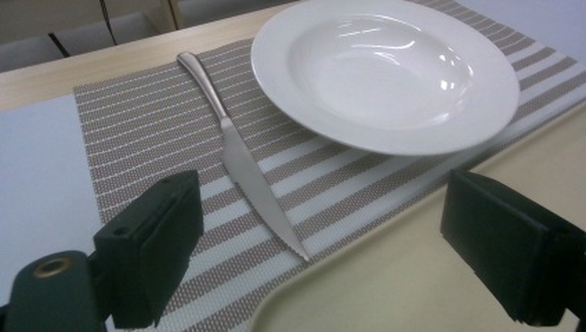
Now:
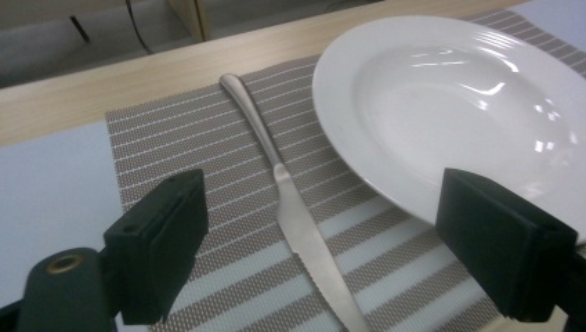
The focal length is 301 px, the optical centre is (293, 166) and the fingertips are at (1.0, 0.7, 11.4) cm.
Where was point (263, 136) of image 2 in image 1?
[213, 99]
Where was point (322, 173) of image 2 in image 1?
[264, 124]
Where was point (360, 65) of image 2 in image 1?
[293, 37]
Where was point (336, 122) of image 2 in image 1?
[274, 83]
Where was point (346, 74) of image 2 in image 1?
[281, 42]
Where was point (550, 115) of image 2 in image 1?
[452, 61]
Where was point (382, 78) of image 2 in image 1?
[314, 47]
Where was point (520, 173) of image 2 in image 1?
[431, 109]
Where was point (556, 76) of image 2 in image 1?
[454, 30]
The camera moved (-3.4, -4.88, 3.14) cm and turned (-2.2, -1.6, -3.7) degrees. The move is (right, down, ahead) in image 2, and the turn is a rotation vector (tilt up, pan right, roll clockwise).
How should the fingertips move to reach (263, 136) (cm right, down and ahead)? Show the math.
Match in image 1: (213, 99)
Lens distortion: small
With the camera's turn undone = (213, 99) rotated by (2.2, 1.6, 3.7) degrees = (226, 82)
Parallax in y = 82 - 136 = -54 px
Pixels from centre = 82 - 166 = -84 px
Depth = (focal length * move down - pixels from centre * move ahead) / parallax = (301 * (-4.88) - (-84) * 3.14) / (-54) = (-1468.88 - (-263.76)) / (-54) = -1205.12 / (-54) = 22.3 cm
Right of the camera = (x - centre x) * depth / focal length = (263 - 293) * 22.3 / 301 = -2.2 cm
Down from the camera = (y - centre y) * depth / focal length = (136 - 166) * 22.3 / 301 = -2.2 cm
From the fingertips = (right, down, depth) - fingertips = (-2.2, -2.2, 22.3) - (1.0, 0.7, 11.4) = (-3.2, -2.9, 10.9) cm
Between the fingers? no
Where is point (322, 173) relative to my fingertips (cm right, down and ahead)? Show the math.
Match in image 1: (264, 124)
Lens distortion: small
With the camera's turn undone = (264, 124) rotated by (2.2, 1.6, 3.7) degrees = (275, 111)
Parallax in y = 111 - 173 = -62 px
Pixels from centre = 111 - 166 = -55 px
Depth = (focal length * move down - pixels from centre * move ahead) / parallax = (301 * (-4.88) - (-55) * 3.14) / (-62) = (-1468.88 - (-172.7)) / (-62) = -1296.18 / (-62) = 20.9 cm
Right of the camera = (x - centre x) * depth / focal length = (322 - 293) * 20.9 / 301 = 2.0 cm
Down from the camera = (y - centre y) * depth / focal length = (173 - 166) * 20.9 / 301 = 0.5 cm
From the fingertips = (right, down, depth) - fingertips = (2.0, 0.5, 20.9) - (1.0, 0.7, 11.4) = (1.0, -0.2, 9.5) cm
Between the fingers? no
